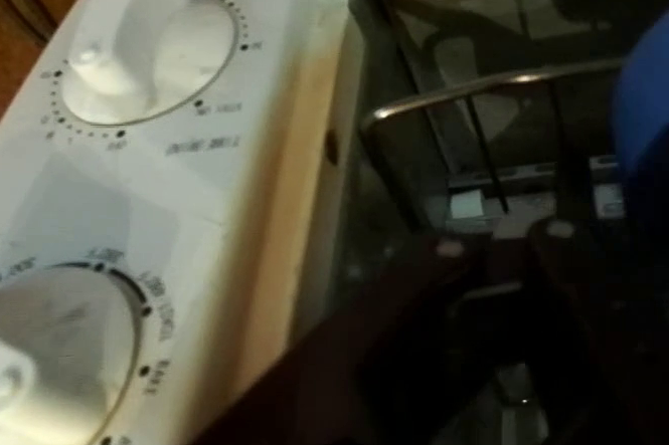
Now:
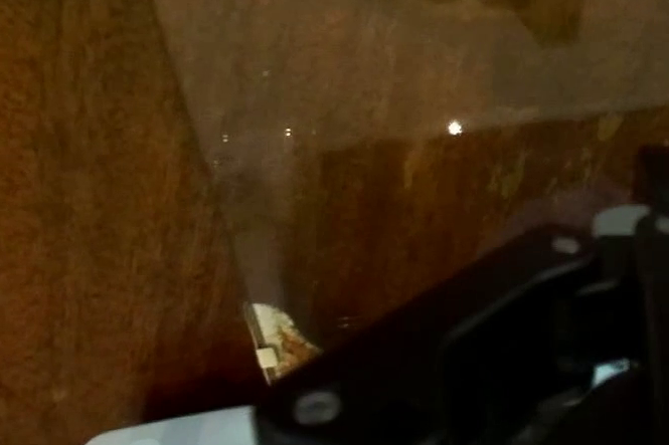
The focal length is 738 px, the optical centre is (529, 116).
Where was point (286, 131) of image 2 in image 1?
out of view
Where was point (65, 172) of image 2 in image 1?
out of view
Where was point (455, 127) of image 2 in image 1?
out of view
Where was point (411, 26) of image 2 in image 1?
out of view
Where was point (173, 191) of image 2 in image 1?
out of view
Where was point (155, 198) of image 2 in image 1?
out of view
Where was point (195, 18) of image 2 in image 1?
out of view
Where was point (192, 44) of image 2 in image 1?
out of view
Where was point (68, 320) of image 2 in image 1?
out of view
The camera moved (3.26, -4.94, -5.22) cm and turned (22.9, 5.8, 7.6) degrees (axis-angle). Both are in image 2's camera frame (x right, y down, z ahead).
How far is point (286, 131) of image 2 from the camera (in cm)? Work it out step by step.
Same point in image 1: out of view, so can't triangulate
Depth by eye ~ 23.2 cm
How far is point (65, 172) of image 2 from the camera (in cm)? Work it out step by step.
Same point in image 1: out of view, so can't triangulate
Depth by eye ~ 22.3 cm
